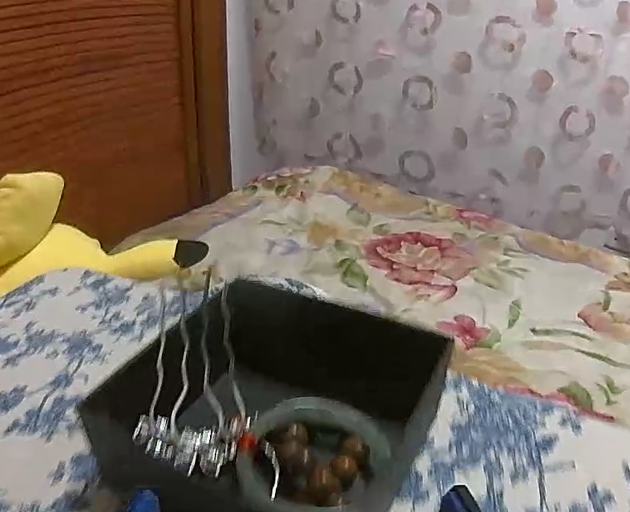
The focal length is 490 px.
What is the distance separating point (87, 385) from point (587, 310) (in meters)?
0.97

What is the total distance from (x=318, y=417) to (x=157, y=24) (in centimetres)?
118.5

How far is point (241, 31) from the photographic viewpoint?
7.039ft

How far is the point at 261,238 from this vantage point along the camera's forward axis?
3.649 feet

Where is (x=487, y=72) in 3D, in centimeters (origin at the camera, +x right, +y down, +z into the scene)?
(67.7, -76.4, 180.8)

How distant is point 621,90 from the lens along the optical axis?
1.58 m

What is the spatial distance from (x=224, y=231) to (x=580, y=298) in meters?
0.80

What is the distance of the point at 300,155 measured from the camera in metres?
2.31

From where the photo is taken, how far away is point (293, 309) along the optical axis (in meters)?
0.27

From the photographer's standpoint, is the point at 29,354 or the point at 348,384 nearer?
the point at 348,384

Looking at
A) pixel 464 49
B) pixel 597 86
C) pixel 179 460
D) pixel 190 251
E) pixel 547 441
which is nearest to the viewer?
pixel 179 460

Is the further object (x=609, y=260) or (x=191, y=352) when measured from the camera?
(x=609, y=260)

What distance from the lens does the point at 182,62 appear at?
1.24 meters

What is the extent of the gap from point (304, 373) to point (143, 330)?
134mm

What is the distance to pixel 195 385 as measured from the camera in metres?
0.26

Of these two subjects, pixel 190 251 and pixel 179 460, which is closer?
pixel 179 460

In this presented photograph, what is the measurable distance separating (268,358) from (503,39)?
6.194 feet

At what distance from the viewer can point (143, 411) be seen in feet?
0.73

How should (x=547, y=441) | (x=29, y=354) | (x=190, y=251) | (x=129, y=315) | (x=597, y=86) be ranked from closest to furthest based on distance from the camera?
(x=547, y=441), (x=29, y=354), (x=129, y=315), (x=190, y=251), (x=597, y=86)

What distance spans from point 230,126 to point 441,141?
97.0 centimetres

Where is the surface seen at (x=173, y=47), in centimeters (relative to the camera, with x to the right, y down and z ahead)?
(-35.8, -56.9, 119.5)

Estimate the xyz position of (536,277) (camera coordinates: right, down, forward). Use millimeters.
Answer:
(506, 30, 1056)

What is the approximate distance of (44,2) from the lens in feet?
2.63
